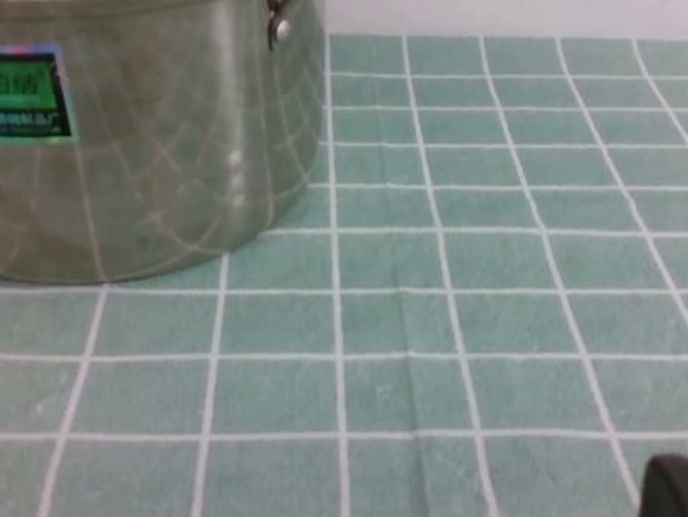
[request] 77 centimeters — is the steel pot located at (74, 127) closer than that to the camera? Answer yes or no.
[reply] Yes
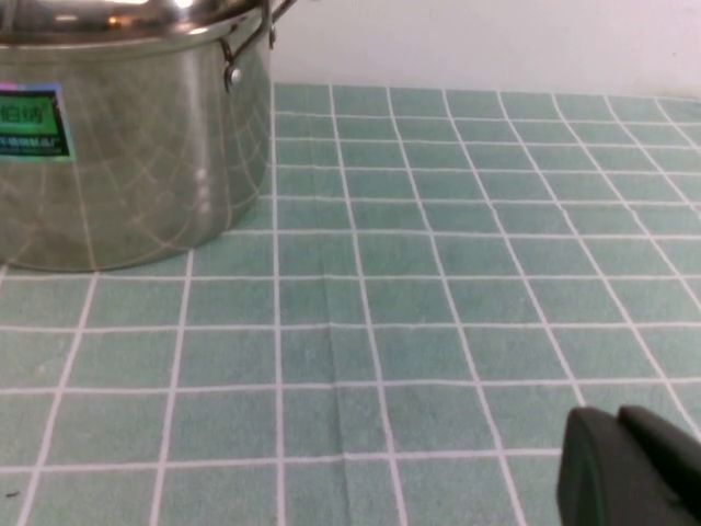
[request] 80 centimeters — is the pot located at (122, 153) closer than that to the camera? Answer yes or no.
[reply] Yes
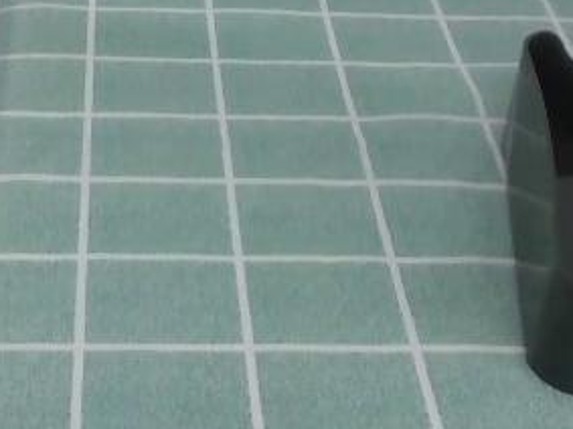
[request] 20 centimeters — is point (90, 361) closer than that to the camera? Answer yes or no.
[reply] No
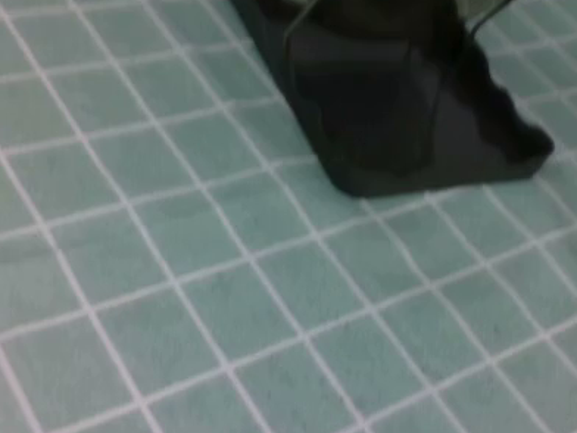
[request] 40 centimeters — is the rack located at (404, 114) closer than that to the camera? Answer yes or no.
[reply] No
